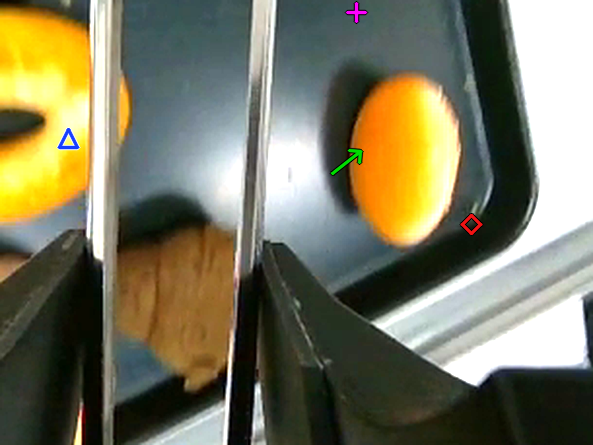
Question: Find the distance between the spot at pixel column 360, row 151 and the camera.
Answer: Maybe 40.2cm.

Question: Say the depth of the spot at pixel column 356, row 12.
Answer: Looks like 39.1cm.

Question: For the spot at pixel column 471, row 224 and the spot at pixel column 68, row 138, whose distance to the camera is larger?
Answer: The spot at pixel column 471, row 224 is the farther one.

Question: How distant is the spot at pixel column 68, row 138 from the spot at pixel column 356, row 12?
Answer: 16.6cm or so.

